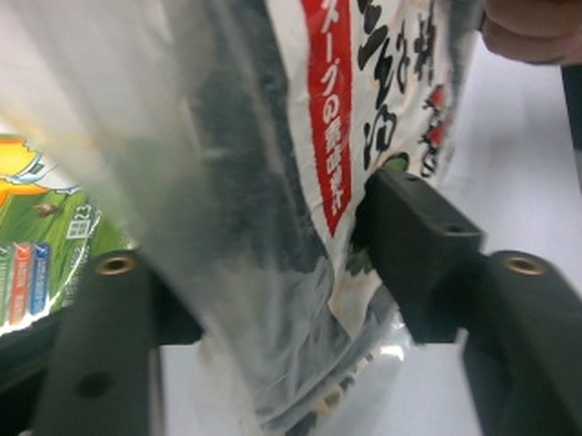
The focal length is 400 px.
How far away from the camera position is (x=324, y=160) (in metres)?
0.078

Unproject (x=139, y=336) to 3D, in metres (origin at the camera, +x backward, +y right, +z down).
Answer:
(-0.059, -0.023, 0.018)

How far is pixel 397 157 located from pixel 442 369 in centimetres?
10.1

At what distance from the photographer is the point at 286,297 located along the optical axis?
83mm

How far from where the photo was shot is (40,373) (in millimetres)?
62

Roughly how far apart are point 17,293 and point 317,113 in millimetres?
130

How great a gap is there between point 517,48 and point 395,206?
0.470 feet

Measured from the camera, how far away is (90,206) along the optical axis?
0.531 feet

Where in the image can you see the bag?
(251, 182)

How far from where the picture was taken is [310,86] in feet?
0.217

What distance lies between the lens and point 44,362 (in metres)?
0.063

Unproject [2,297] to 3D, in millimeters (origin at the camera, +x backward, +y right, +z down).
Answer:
(-135, -103, 28)

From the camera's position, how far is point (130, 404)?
0.159 feet

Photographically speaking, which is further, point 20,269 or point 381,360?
point 381,360

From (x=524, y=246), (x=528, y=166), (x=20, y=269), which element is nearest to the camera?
(x=20, y=269)

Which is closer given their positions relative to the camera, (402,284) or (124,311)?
(124,311)

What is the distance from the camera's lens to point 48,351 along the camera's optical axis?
6.7cm

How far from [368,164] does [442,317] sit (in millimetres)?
39
